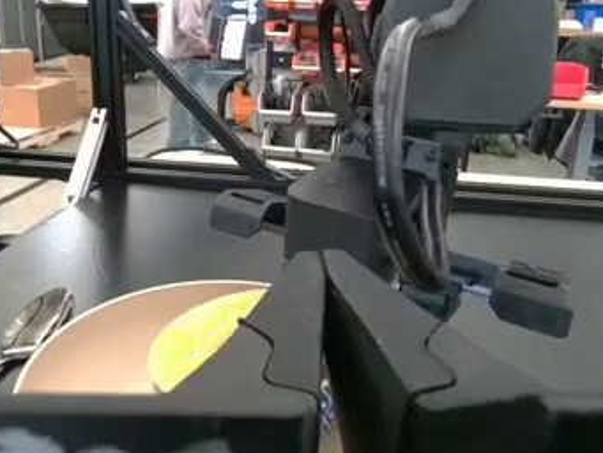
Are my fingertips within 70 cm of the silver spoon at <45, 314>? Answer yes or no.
Yes
